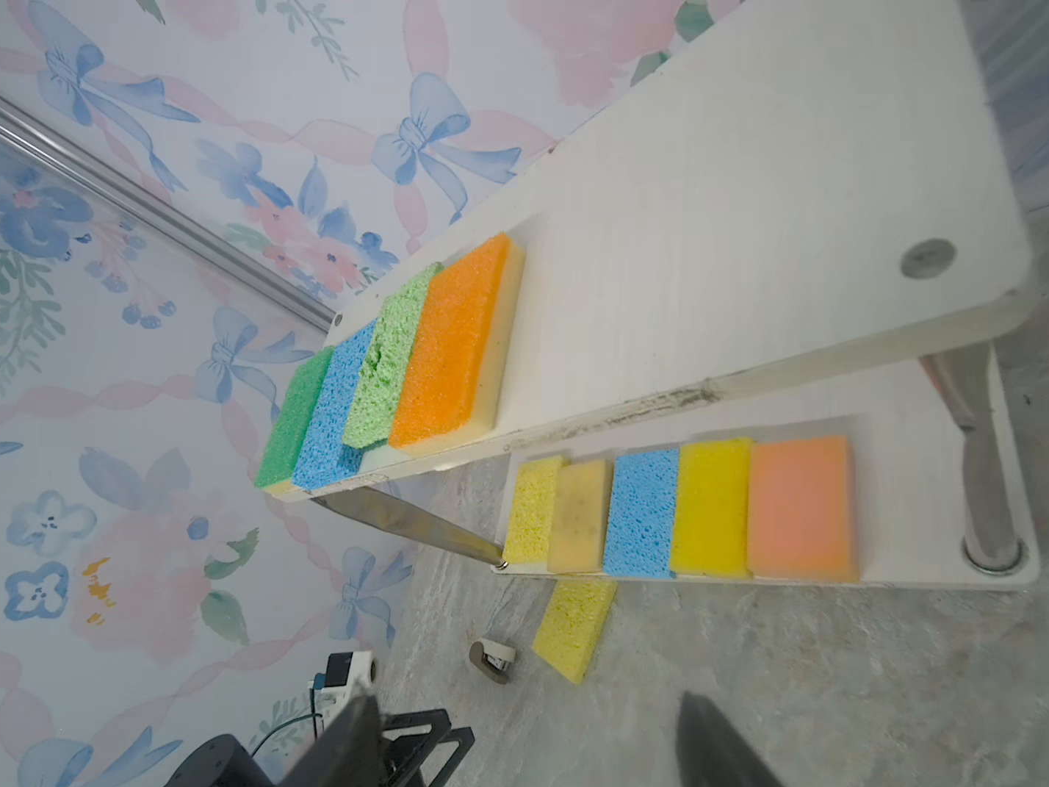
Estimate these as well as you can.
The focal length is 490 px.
the blue sponge @ (646, 472) end-to-end length	12 centimetres
the blue sponge @ (646, 472) aperture needed	7 centimetres
closer to camera (the light green sponge @ (391, 347) vs the yellow sponge @ (572, 626))	the light green sponge
sensor-to-blue sponge @ (646, 472) distance	51 centimetres
